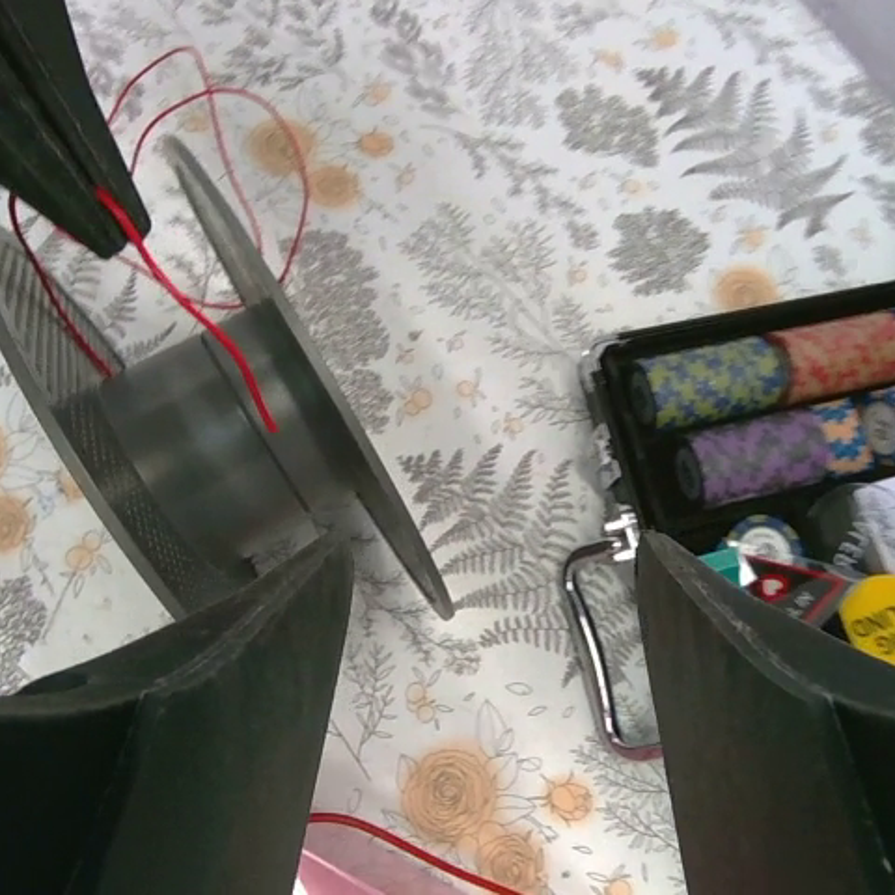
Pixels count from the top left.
depth to the purple cylinder at (767,455): 14in
depth to the spool at (166,446): 9in
the purple cylinder at (767,455) long side: 3in
